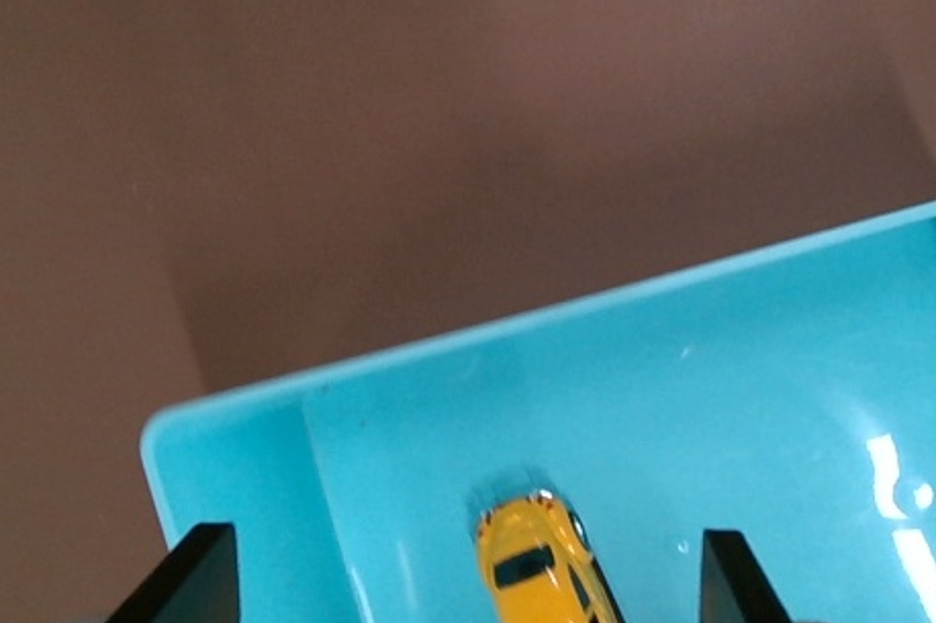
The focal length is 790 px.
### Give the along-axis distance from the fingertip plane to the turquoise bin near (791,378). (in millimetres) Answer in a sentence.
The gripper's remaining advance to be level with the turquoise bin near (791,378) is 166 mm.

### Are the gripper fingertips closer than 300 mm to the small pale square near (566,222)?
I don't see a small pale square.

